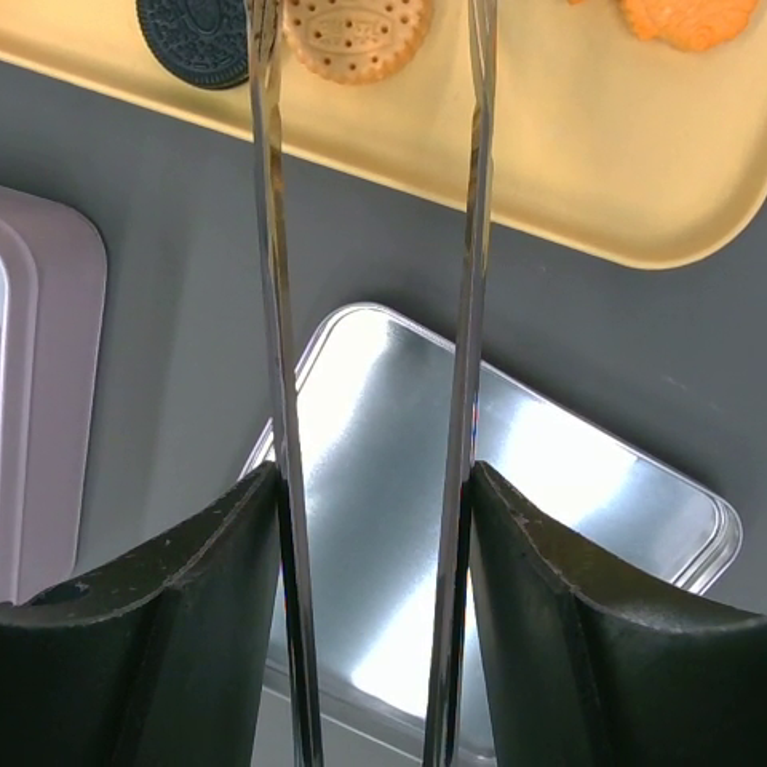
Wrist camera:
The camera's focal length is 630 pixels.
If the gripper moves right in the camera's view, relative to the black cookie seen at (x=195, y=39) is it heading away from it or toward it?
away from it
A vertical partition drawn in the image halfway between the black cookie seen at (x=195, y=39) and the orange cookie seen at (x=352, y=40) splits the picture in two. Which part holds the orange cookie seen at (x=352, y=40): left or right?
right
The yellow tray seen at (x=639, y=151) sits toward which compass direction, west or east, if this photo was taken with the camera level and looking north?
east
